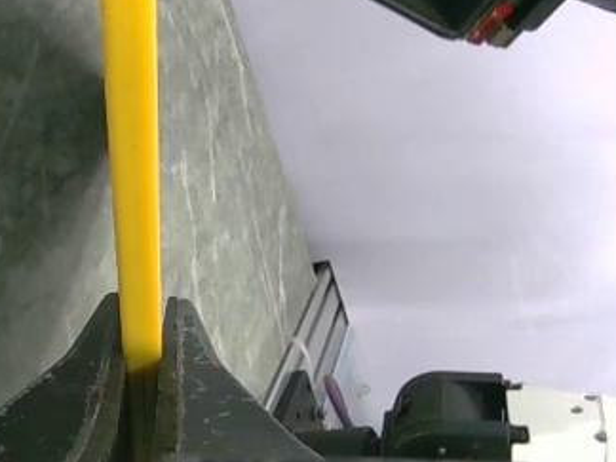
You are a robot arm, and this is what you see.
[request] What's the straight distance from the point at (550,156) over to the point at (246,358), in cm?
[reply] 35.2 centimetres
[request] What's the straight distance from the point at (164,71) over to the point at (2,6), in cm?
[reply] 16.7 centimetres
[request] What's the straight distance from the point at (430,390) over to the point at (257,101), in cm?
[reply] 30.7 centimetres
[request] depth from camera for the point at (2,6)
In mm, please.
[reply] 310 millimetres
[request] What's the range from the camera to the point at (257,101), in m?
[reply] 0.661 metres
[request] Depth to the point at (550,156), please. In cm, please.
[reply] 69.6 centimetres
